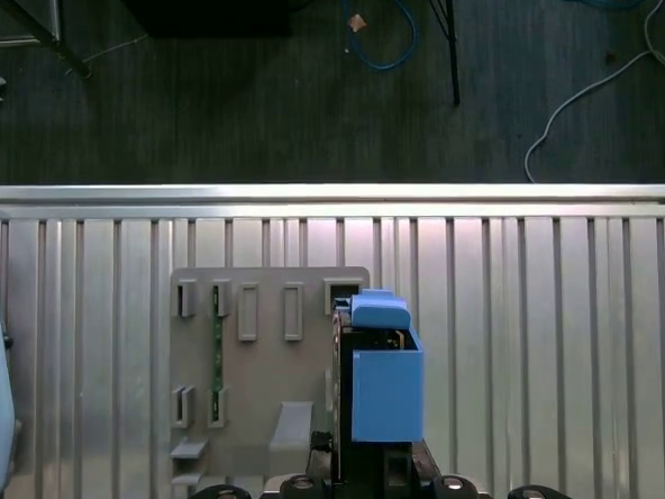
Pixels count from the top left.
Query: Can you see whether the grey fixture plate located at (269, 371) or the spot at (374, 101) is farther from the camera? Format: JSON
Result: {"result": "spot at (374, 101)"}
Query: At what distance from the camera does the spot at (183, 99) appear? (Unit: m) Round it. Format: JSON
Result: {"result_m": 1.34}
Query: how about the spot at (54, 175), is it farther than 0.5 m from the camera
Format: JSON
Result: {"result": true}
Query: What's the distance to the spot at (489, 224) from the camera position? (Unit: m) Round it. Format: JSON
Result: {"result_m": 0.49}
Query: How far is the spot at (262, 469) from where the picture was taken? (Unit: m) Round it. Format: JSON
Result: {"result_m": 0.46}
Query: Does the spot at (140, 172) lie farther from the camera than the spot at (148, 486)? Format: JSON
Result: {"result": true}
